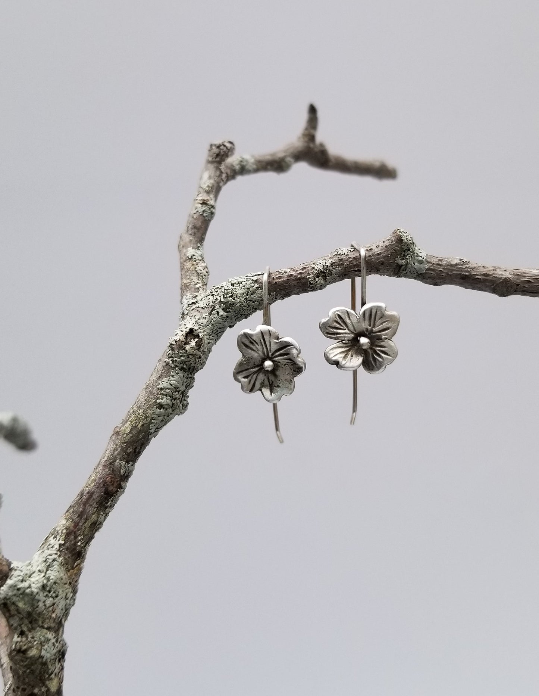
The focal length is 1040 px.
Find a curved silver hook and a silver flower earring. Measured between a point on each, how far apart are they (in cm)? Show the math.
Curved silver hook: pixel (268, 323), depth ≈ 17.2 cm
Silver flower earring: pixel (360, 335), depth ≈ 17.0 cm
Gap in the image plane ≈ 1.5 cm
Depth gap = 17.2 - 17.0 = 0.2 cm
Straight-line distance = √(gap in the image plane² + depth gap²) = √(1.5² + 0.2²) = 1.5 cm
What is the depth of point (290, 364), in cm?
16.8
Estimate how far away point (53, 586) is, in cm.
15.1
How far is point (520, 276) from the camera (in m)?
0.178
